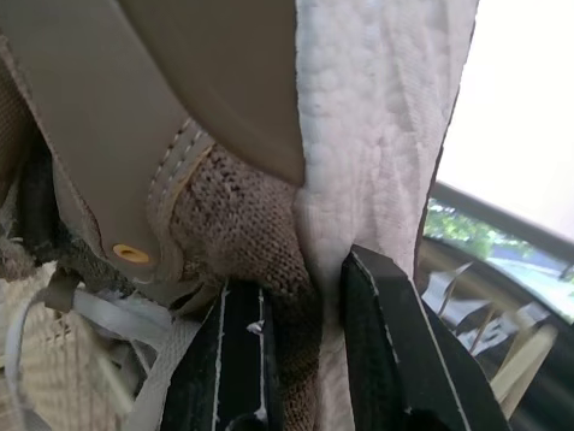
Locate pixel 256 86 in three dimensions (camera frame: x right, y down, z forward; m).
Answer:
(-0.004, -0.019, 0.068)

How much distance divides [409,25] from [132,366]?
0.408ft

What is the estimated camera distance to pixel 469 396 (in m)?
0.063

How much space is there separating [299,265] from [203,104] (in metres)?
0.030

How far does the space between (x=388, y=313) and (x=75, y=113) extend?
5.6 centimetres

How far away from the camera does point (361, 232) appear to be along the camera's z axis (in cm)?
9.3

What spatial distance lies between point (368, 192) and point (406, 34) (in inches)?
1.18

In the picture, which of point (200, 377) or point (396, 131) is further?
point (396, 131)

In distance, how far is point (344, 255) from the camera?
0.280ft

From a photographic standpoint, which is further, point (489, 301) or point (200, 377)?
point (489, 301)

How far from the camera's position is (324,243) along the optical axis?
0.081 m

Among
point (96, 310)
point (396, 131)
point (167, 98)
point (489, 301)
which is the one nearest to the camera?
point (167, 98)

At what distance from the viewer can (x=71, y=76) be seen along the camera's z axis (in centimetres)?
6.6

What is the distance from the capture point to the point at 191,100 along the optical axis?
6.5cm

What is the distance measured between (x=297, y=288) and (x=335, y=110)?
3.0 centimetres

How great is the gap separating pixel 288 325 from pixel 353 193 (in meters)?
0.026

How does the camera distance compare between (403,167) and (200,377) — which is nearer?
(200,377)

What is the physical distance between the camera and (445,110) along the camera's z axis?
0.109 metres

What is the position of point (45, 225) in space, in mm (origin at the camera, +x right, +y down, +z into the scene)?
(-68, 3, 128)

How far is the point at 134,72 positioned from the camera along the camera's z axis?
6.4 centimetres

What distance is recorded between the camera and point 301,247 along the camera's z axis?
0.263ft

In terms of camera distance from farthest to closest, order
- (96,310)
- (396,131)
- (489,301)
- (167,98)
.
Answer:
(489,301)
(96,310)
(396,131)
(167,98)

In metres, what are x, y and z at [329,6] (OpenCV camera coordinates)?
(0.006, -0.031, 0.071)
